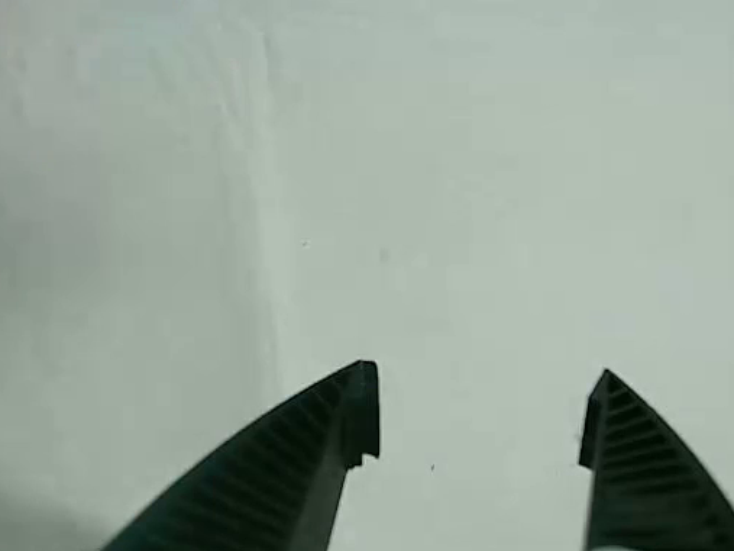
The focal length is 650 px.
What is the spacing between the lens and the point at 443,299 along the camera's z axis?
28.3cm

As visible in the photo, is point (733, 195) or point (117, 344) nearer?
point (117, 344)

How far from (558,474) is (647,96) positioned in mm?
182

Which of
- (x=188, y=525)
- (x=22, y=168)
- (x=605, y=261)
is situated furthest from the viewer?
(x=605, y=261)

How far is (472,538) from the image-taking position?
28.6cm

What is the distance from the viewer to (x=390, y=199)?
0.279 meters

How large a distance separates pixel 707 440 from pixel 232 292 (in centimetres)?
23.7

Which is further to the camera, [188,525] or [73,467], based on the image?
[73,467]

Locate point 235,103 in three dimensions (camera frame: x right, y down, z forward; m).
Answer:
(-0.052, -0.068, 0.267)

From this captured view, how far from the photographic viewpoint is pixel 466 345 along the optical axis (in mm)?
285

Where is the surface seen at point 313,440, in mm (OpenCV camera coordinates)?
(-9, 27, 108)

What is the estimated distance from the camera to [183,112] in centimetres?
26.3

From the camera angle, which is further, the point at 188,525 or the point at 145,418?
the point at 145,418

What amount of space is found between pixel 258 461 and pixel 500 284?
0.203m

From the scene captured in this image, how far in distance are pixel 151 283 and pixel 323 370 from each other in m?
0.076

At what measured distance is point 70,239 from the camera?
25.6 cm

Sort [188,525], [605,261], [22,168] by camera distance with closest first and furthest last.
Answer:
[188,525] → [22,168] → [605,261]

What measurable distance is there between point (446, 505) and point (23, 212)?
20.6 centimetres

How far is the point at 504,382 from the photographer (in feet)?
0.947

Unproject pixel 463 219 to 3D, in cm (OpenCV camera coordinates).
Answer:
(4.3, -2.5, 28.5)

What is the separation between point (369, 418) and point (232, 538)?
4.4cm

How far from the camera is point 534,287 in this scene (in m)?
0.291

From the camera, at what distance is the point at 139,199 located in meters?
0.260
